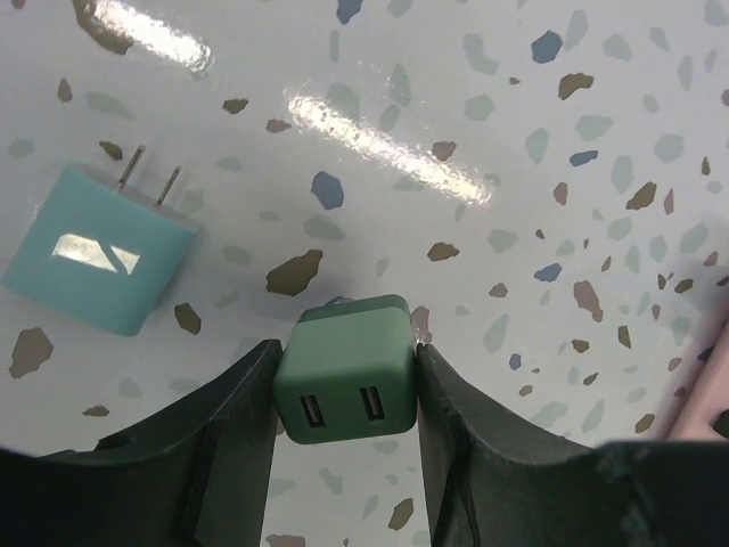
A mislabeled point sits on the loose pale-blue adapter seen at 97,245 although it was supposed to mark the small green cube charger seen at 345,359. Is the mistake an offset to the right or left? Left.
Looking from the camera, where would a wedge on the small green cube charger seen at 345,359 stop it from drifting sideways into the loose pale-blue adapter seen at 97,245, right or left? Left.
